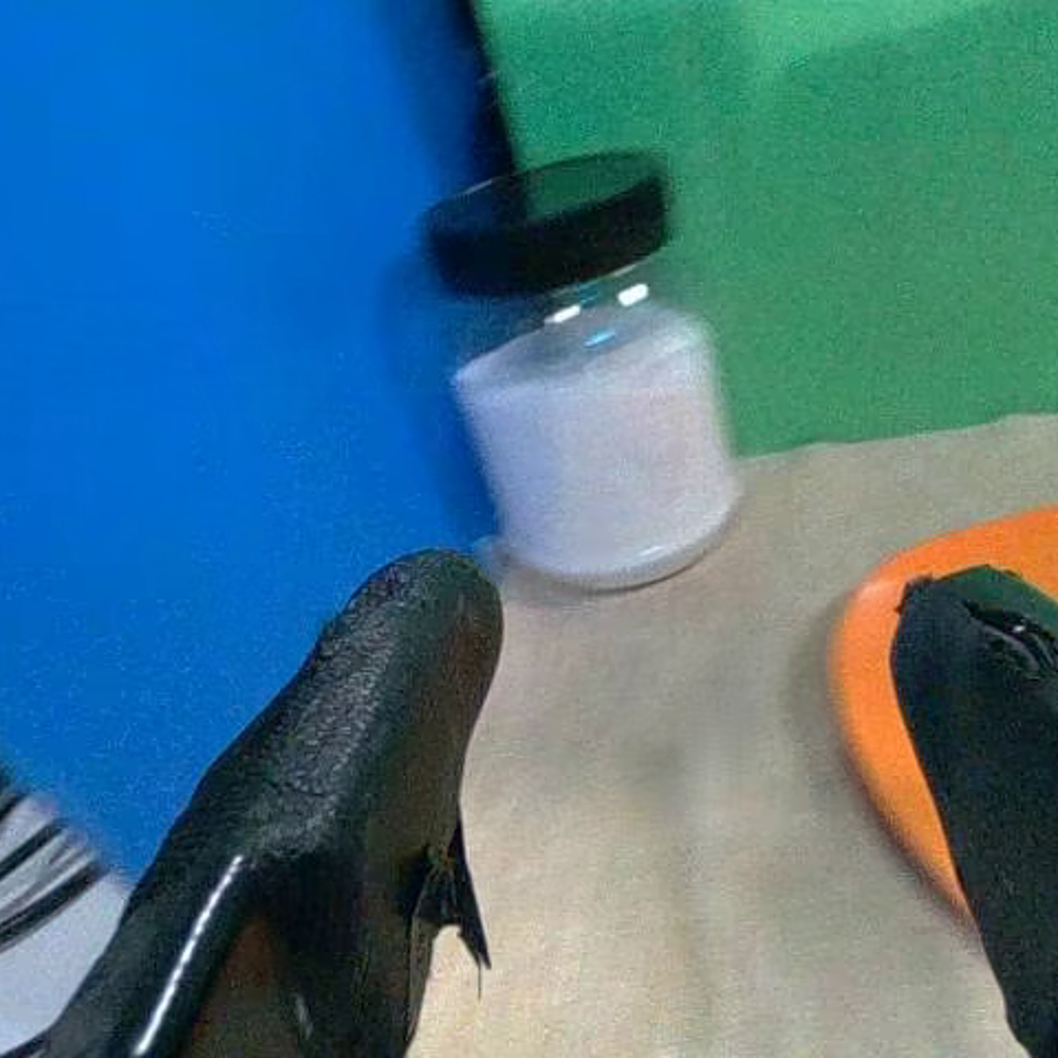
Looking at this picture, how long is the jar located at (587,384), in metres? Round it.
0.17 metres.
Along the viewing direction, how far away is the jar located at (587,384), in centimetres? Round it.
33 centimetres.
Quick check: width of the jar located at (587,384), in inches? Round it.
It's about 4 inches across.
